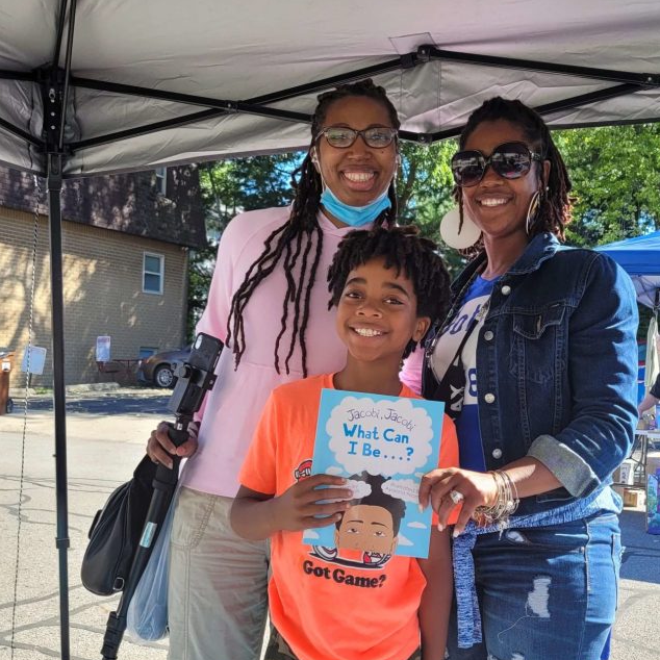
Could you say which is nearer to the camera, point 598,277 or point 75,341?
point 598,277

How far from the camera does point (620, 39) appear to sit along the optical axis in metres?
2.37

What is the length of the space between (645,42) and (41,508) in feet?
21.7

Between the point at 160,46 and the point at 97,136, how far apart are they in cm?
67

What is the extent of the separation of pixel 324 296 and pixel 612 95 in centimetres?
138

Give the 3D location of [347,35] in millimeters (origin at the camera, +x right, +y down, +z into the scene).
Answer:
(55, -880, 2498)

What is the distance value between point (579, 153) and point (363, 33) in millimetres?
20393

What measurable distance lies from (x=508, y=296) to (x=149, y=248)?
21.0 m

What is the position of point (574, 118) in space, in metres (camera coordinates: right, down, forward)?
(0.87, -0.75, 2.89)

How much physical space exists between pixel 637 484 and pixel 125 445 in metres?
6.71

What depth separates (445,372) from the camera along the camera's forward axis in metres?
1.85

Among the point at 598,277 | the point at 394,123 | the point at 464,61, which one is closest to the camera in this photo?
the point at 598,277

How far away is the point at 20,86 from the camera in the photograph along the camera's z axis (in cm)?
296

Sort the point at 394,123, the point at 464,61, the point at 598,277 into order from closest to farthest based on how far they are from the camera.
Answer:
the point at 598,277 → the point at 394,123 → the point at 464,61

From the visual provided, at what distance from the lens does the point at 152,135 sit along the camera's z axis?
3.25 meters

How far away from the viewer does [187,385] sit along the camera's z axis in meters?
2.05

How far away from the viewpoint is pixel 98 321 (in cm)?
2039

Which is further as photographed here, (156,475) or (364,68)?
(364,68)

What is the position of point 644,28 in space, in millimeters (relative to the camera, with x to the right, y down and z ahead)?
(889, -848, 2296)

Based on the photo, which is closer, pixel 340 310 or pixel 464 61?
pixel 340 310

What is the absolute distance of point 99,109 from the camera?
3.08 m

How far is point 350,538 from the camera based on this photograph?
4.96 feet

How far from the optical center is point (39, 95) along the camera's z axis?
119 inches
